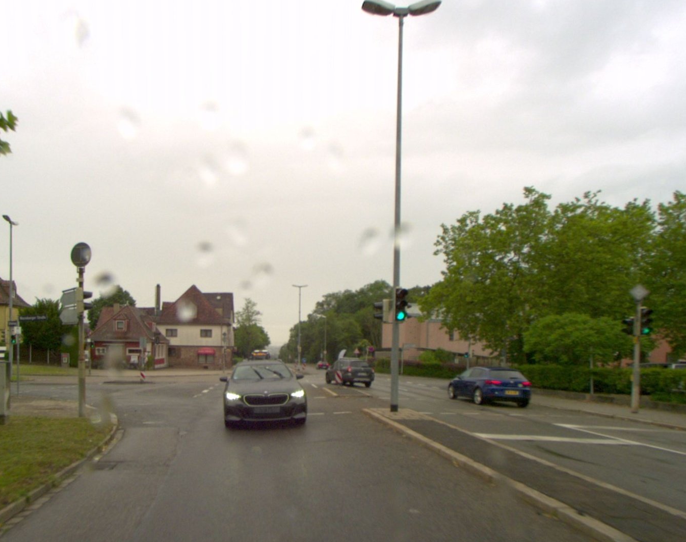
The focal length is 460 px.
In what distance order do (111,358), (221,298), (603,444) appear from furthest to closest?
(221,298) → (111,358) → (603,444)

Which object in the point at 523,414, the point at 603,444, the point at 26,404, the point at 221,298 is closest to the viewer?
the point at 603,444

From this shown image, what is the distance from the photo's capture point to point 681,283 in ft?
99.2

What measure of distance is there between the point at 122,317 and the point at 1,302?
13.3 m

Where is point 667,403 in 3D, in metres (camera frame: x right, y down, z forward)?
(10.37, 4.55, 17.21)

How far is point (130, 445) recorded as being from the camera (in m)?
8.02

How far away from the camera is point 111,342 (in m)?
47.8

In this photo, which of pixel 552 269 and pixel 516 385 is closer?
pixel 516 385

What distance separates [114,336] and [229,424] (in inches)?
1785

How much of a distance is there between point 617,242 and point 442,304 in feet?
30.9

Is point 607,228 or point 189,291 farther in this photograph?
point 189,291

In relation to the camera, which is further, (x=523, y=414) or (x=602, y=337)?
(x=602, y=337)

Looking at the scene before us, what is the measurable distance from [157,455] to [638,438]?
11196 millimetres

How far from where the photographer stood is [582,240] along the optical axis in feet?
91.1

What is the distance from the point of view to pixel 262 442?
353 inches

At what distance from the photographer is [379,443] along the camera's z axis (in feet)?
28.7

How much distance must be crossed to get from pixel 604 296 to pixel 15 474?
90.0ft

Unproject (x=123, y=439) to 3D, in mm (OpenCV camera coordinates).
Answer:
(-4692, 3521, 8776)

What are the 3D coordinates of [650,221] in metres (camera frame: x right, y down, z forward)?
(17.60, -2.41, 33.14)

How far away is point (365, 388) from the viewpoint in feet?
87.3

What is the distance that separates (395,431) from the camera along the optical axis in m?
9.79

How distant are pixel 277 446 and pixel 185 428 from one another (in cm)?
363

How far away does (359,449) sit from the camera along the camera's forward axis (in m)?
8.03
